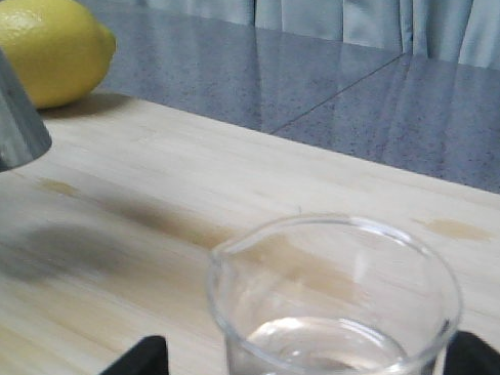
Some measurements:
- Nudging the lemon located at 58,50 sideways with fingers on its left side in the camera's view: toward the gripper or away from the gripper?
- toward the gripper
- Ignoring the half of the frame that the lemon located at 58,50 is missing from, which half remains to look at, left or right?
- left
